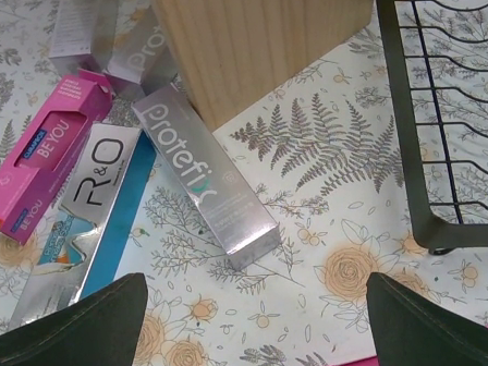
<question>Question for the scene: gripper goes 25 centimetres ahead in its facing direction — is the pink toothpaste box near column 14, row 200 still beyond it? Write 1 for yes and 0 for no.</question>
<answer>0</answer>
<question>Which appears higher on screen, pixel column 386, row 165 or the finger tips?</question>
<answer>pixel column 386, row 165</answer>
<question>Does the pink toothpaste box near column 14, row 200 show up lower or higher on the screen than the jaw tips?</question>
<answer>higher</answer>
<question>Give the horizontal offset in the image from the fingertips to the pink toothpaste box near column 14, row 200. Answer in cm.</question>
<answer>left by 20.1</answer>
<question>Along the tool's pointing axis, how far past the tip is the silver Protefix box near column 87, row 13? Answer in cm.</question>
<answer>35.0</answer>
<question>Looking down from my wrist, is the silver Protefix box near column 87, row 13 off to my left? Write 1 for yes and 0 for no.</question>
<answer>1</answer>
